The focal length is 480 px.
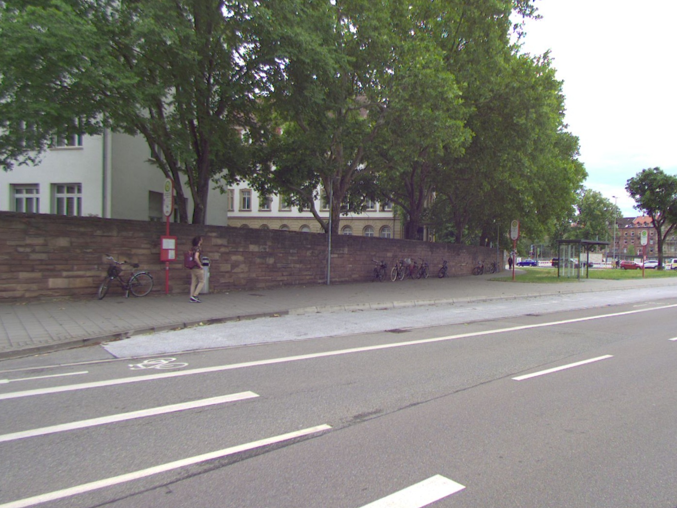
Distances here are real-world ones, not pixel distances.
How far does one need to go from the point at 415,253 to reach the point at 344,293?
11.6 m

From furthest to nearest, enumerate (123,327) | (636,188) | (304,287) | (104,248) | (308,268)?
(636,188), (308,268), (304,287), (104,248), (123,327)

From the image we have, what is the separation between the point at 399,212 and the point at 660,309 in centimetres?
3719

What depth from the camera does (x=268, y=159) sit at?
19.8 m

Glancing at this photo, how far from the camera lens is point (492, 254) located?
44.5 metres

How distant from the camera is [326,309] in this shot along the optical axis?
1409 centimetres

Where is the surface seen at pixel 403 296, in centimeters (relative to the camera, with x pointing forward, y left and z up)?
(1692, -230, -145)

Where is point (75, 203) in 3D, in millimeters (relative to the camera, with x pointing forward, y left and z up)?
(23053, 12033, 2213)

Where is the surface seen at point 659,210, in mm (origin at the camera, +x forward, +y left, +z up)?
(51495, -35358, 4617)

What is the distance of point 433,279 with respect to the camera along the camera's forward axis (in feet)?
88.4

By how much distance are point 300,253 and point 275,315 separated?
7.65 m

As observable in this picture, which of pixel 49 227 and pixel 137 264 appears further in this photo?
pixel 137 264

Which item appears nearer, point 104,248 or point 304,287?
point 104,248

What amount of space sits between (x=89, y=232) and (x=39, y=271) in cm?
158

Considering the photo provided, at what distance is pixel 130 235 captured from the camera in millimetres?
15004

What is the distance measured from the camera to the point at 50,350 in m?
8.20

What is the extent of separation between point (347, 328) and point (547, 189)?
77.6 ft

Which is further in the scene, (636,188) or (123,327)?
(636,188)

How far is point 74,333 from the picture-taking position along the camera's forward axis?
9199 millimetres

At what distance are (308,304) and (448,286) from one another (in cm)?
1009

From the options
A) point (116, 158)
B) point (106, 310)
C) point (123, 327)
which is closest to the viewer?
point (123, 327)

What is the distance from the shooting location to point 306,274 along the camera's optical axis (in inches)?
811

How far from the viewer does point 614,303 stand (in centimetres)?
1853
